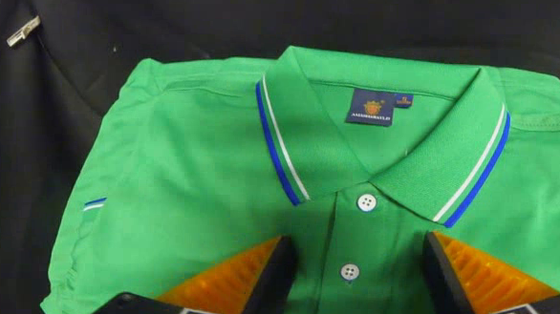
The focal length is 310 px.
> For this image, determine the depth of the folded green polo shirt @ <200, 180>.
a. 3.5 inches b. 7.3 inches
b
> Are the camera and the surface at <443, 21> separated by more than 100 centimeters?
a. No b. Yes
a
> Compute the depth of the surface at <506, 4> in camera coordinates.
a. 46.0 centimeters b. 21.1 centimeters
a
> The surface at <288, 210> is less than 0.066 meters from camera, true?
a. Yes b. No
b
